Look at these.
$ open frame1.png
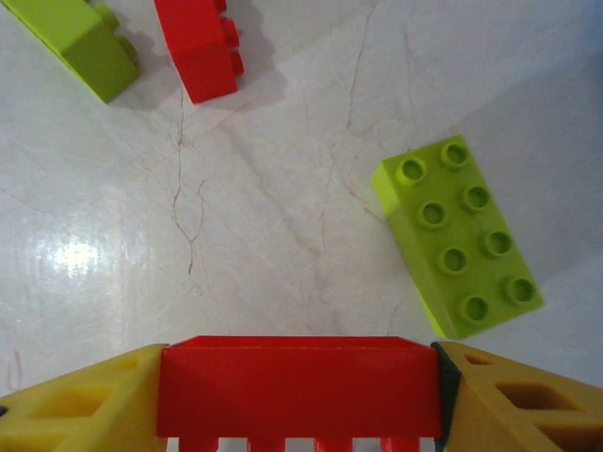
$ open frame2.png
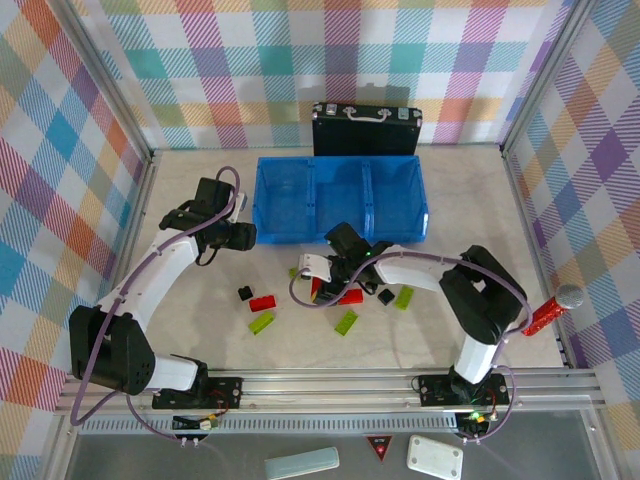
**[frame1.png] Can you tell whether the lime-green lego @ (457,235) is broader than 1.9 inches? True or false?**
False.

